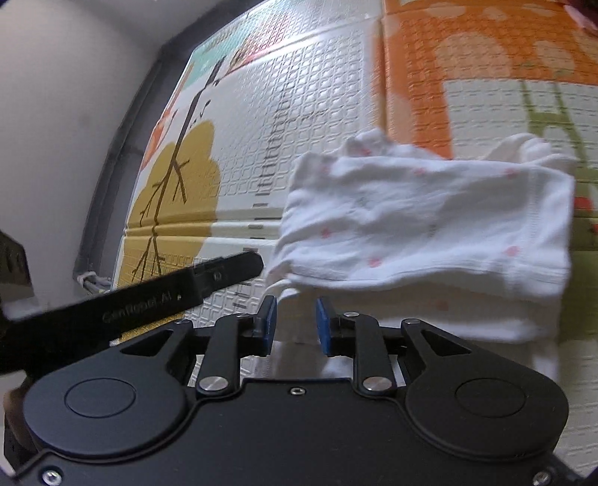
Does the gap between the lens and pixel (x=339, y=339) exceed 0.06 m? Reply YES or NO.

YES

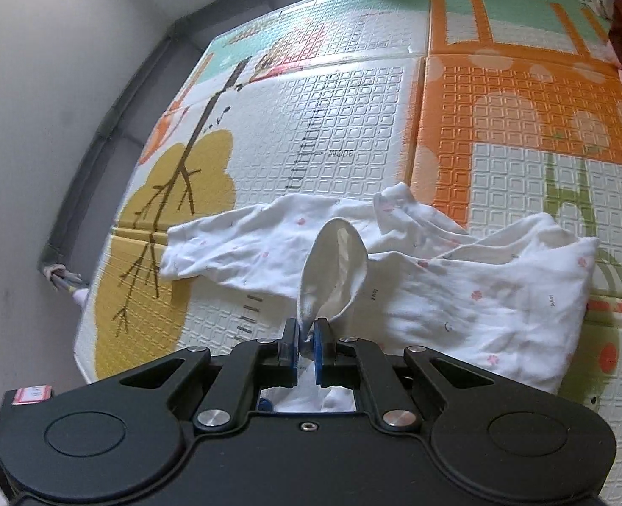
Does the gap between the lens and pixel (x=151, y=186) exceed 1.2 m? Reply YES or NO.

NO

